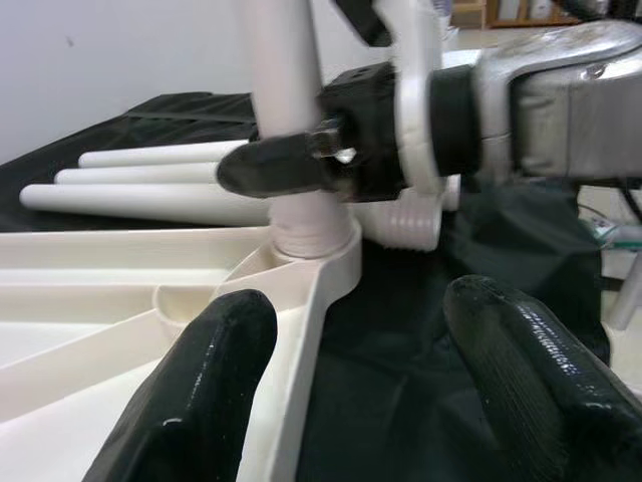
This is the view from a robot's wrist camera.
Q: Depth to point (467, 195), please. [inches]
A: 13.3 inches
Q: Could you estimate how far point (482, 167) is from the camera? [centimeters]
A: 17.6 centimeters
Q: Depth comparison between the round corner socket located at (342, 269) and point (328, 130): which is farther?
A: the round corner socket located at (342, 269)
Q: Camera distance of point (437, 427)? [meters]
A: 0.176 meters
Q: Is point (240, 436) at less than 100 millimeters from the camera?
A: yes
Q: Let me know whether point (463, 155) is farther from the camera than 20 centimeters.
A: no
